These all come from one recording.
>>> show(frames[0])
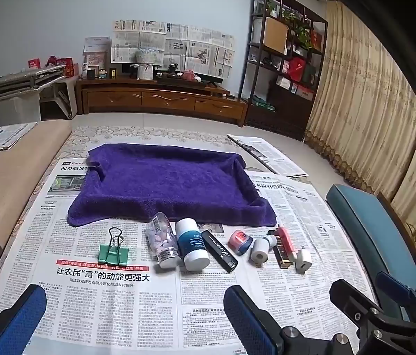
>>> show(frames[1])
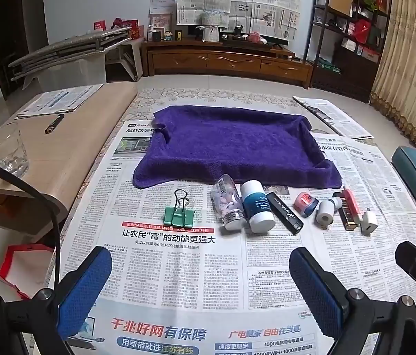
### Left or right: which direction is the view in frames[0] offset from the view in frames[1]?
right

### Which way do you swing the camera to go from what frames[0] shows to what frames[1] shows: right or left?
left

